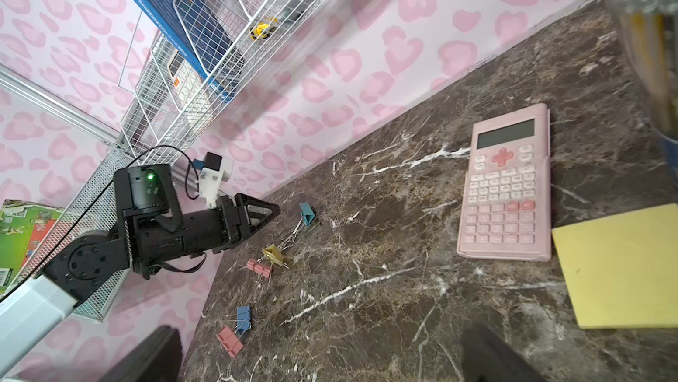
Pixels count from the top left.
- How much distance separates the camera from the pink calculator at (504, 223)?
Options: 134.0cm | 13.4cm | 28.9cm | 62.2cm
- 28.9cm
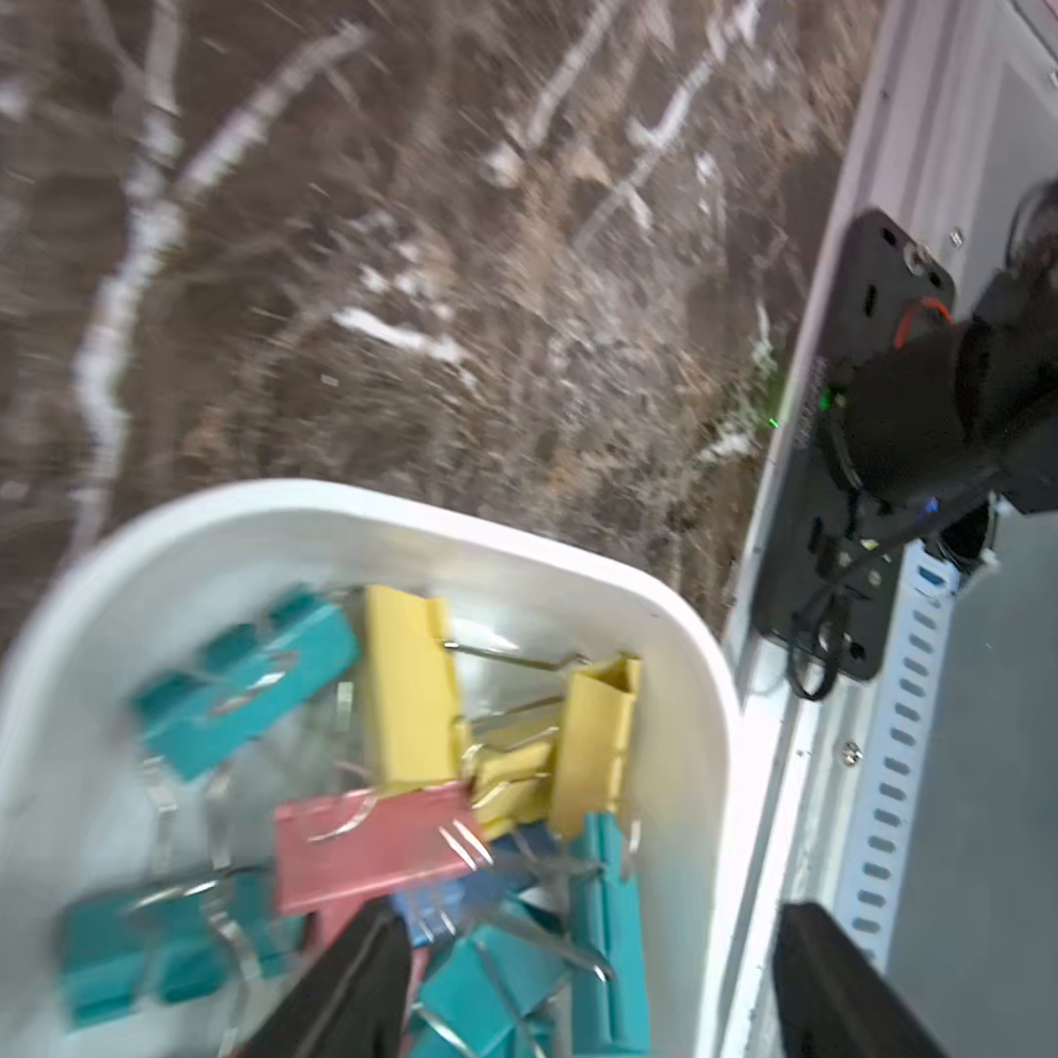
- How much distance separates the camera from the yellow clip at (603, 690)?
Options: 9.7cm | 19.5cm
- 19.5cm
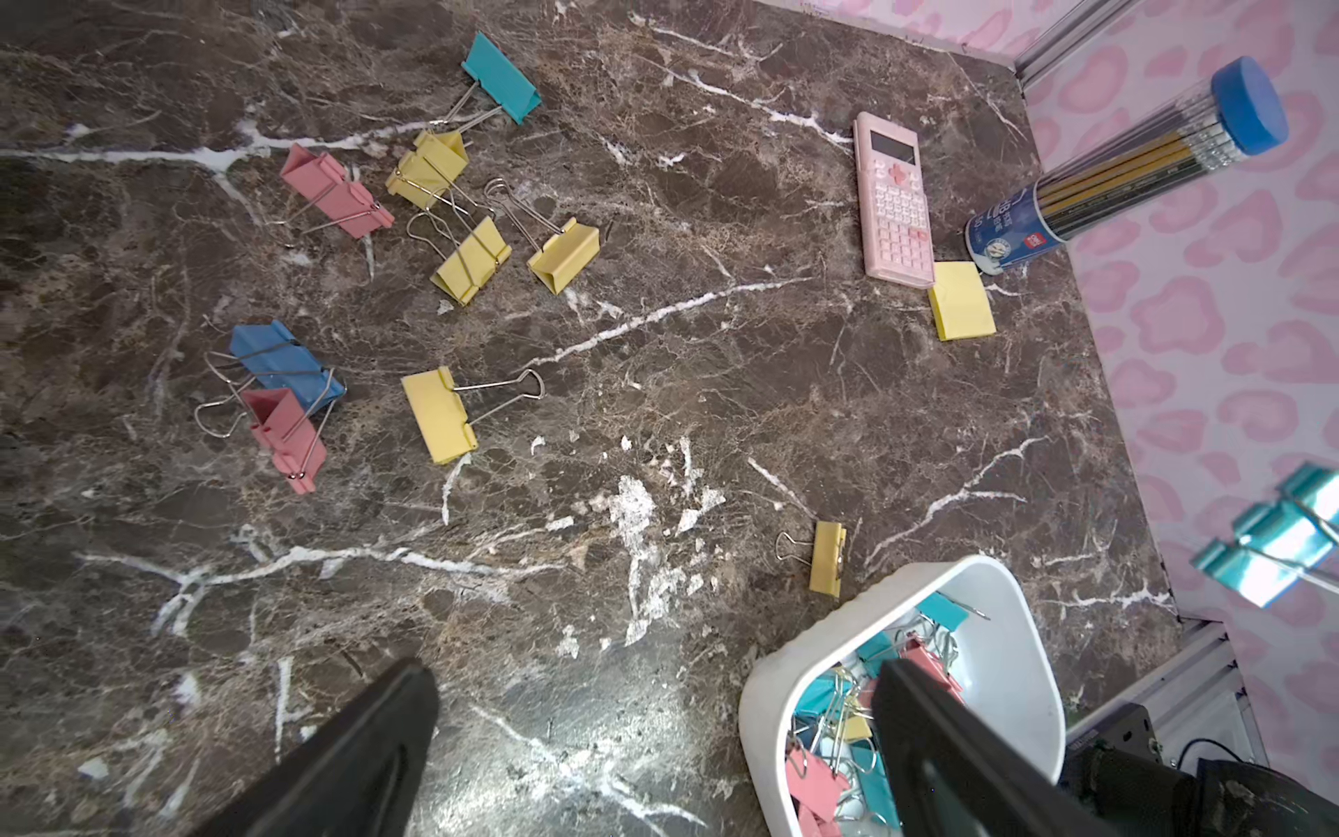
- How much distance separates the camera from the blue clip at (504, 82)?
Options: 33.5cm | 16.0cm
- 33.5cm
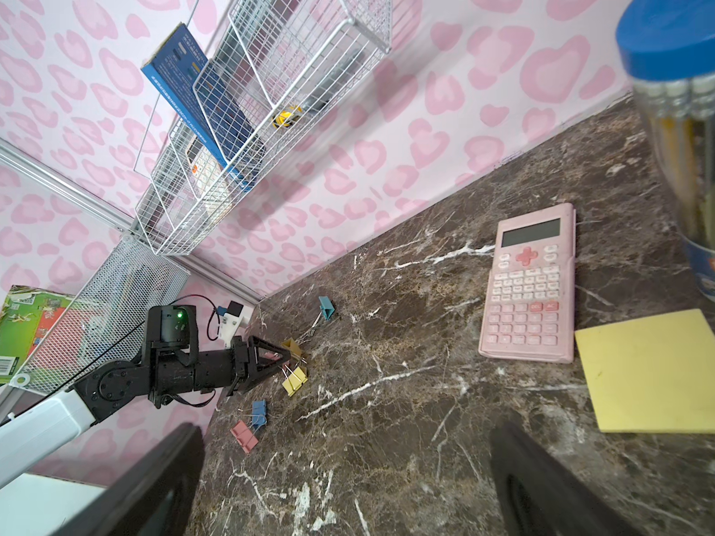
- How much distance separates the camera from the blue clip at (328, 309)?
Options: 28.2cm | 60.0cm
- 60.0cm
